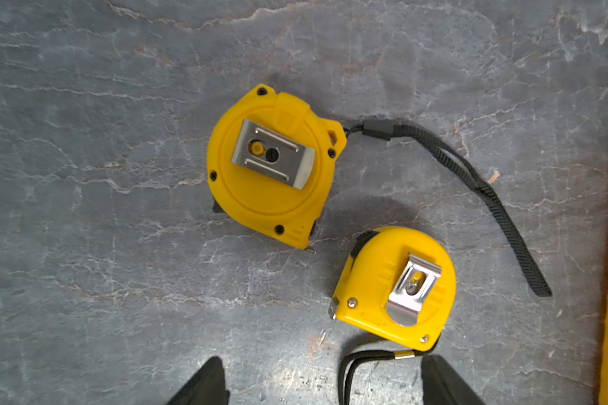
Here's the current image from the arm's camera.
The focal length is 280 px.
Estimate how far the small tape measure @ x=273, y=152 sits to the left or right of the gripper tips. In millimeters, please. I'd say 21 mm left.
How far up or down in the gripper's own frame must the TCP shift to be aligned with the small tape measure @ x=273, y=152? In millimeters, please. Move the gripper 57 mm up.
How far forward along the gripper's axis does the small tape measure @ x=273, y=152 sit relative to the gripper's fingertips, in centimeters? Something like 6.0 cm.
